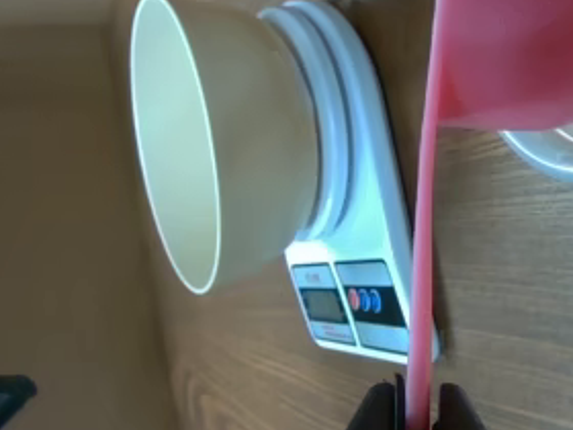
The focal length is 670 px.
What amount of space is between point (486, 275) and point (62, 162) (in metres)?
0.938

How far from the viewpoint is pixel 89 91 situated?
1142 mm

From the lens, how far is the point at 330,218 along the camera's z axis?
1.214 ft

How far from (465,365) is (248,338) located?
37.9 cm

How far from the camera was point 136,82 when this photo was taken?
44.3 cm

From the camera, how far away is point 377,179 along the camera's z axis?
34.3 centimetres

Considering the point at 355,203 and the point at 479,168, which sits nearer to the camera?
the point at 479,168

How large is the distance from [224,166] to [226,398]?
566 mm

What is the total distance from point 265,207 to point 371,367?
0.158m

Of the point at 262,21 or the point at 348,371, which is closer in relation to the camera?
the point at 262,21

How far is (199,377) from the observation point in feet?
3.087

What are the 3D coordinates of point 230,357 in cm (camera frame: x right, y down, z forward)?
(-5.7, 15.6, 77.0)

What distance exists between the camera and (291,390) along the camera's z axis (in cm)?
59.5

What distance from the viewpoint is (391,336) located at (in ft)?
1.209

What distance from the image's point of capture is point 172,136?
459 millimetres

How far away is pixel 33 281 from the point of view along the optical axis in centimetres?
110.2

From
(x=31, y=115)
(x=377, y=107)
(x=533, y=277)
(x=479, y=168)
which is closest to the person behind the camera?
(x=533, y=277)

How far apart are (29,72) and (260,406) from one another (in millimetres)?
706

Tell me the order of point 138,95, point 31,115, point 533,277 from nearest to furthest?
point 533,277 → point 138,95 → point 31,115

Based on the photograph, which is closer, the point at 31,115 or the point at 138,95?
the point at 138,95

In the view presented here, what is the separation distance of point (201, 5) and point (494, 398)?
0.243 meters

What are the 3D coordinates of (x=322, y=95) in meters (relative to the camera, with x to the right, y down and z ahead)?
(0.019, -0.062, 0.343)

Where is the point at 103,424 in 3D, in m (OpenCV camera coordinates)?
(-0.272, 0.322, 1.119)
